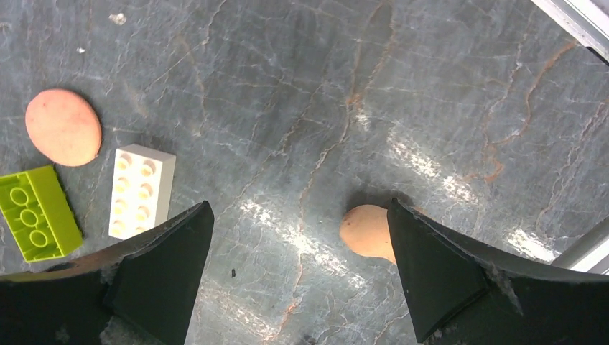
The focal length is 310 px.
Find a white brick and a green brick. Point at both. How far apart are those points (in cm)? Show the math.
White brick: pixel (141, 190), depth ≈ 19.9 cm
Green brick: pixel (37, 212), depth ≈ 21.3 cm
Difference in the image plane ≈ 8.2 cm
Depth difference = 21.3 − 19.9 = 1.4 cm
Distance = √(difference in the image plane² + depth difference²) = √(8.2² + 1.4²) = 8.3 cm
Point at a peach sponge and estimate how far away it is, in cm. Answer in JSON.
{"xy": [368, 230], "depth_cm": 18.9}
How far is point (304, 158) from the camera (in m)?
0.207
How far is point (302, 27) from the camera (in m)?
0.186
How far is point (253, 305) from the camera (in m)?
0.241
